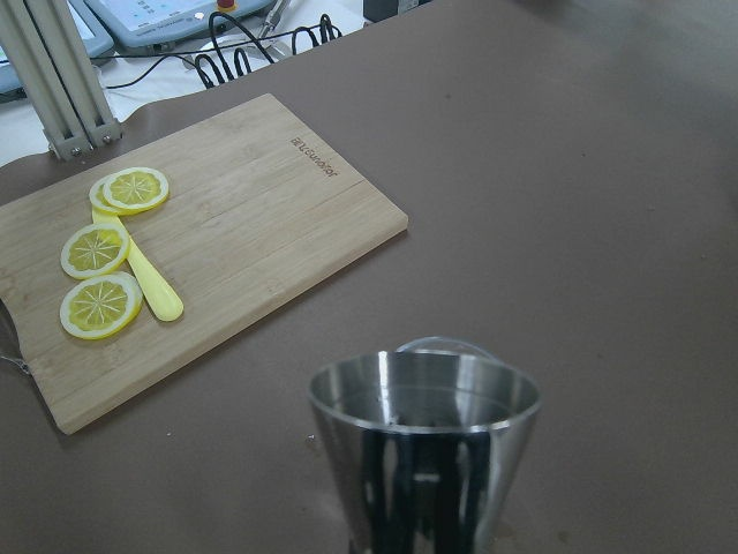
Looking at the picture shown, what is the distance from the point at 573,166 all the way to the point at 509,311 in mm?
210

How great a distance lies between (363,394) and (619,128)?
517mm

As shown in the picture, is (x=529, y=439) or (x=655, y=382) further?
(x=655, y=382)

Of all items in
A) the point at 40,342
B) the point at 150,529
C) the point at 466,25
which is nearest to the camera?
the point at 150,529

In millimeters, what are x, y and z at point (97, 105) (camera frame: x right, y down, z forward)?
(-268, -172, 528)

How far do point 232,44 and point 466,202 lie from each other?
0.514m

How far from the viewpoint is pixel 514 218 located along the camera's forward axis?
0.528 m

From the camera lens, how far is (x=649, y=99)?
65.1 cm

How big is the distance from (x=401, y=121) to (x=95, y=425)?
430 millimetres

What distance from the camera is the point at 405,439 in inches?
7.69

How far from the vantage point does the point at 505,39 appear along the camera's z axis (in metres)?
0.717

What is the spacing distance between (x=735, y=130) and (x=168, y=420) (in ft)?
2.224

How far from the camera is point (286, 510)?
36.3 centimetres

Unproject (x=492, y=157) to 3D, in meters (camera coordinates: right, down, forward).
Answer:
(0.133, -0.132, 0.579)

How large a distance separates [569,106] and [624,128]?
6.8cm

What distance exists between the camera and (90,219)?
48.3cm

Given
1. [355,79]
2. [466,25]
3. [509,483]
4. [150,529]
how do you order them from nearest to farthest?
[509,483] → [150,529] → [355,79] → [466,25]

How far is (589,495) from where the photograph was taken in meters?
0.376

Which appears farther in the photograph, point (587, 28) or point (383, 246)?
point (587, 28)

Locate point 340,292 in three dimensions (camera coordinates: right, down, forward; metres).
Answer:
(-0.025, 0.011, 0.469)

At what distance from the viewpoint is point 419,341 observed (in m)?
0.443

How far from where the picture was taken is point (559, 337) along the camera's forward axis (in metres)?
0.451

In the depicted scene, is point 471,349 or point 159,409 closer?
point 159,409
